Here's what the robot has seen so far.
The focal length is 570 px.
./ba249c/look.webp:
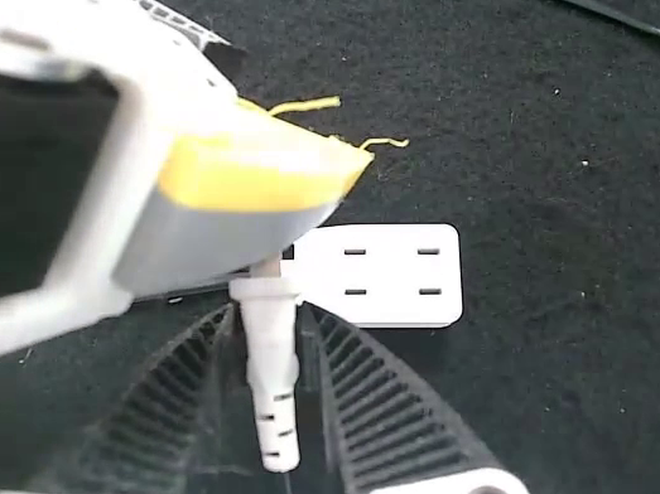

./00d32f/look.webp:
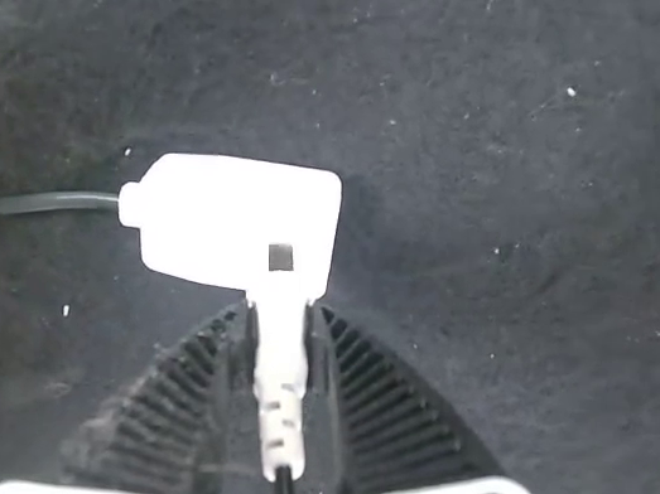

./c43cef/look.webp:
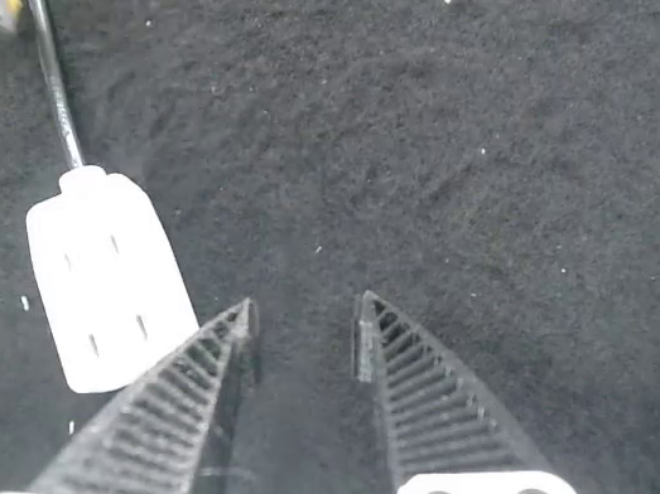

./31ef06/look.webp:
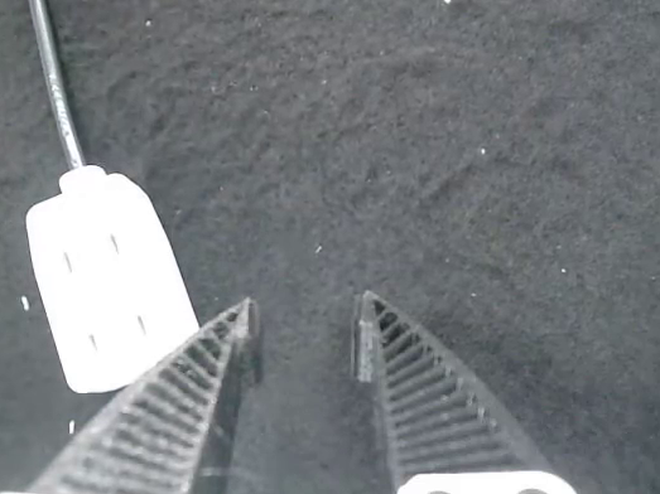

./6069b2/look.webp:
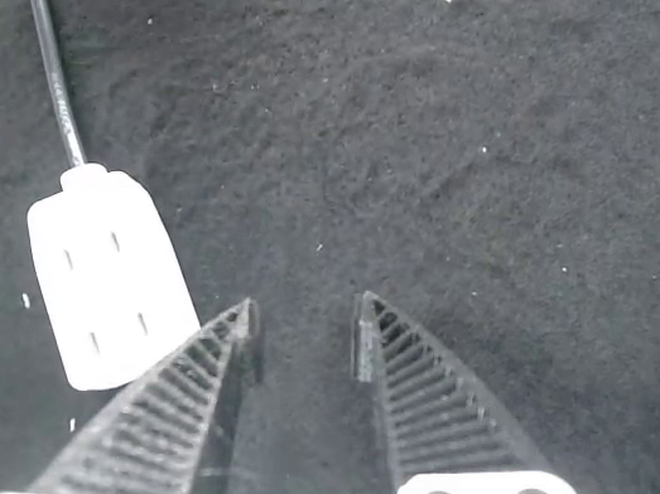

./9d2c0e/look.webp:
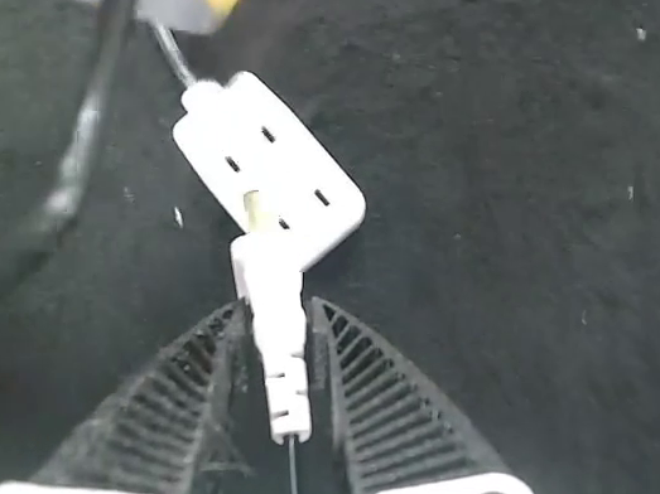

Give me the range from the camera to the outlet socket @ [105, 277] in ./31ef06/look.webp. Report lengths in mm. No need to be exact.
135 mm

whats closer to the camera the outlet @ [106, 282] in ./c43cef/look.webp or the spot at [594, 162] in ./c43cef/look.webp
the outlet @ [106, 282] in ./c43cef/look.webp

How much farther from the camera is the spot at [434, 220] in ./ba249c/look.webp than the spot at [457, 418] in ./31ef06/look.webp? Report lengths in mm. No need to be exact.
99 mm

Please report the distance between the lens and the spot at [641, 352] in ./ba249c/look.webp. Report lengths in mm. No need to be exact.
188 mm

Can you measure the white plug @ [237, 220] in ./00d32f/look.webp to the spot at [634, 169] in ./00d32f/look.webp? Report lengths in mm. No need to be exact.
101 mm

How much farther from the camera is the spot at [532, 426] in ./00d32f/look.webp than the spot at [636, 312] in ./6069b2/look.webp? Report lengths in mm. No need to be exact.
47 mm

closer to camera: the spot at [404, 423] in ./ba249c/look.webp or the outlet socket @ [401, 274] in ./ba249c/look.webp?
the spot at [404, 423] in ./ba249c/look.webp

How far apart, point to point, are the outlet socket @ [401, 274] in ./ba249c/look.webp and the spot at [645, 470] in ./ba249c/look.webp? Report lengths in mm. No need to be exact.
97 mm

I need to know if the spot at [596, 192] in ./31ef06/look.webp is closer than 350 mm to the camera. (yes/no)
yes

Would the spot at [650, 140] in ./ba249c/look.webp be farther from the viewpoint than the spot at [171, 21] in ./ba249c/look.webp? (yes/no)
yes

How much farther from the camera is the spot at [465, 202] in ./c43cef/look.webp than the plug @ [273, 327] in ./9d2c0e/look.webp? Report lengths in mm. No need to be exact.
33 mm

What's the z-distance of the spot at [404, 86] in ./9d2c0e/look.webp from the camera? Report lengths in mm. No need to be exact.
169 mm

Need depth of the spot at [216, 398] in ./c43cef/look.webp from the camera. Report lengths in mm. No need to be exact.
101 mm

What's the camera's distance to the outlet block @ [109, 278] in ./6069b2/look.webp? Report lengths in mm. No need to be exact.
135 mm

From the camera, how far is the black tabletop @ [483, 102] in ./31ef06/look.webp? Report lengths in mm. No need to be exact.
161 mm

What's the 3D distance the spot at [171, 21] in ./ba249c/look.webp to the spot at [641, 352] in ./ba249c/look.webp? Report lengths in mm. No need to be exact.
170 mm

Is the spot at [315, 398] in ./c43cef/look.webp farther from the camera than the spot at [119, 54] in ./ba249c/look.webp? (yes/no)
yes

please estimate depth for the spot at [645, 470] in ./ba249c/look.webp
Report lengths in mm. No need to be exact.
179 mm

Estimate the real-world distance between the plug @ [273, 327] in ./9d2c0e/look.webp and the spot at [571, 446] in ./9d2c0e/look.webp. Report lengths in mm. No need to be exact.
98 mm

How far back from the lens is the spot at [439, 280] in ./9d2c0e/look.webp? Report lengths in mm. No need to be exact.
166 mm

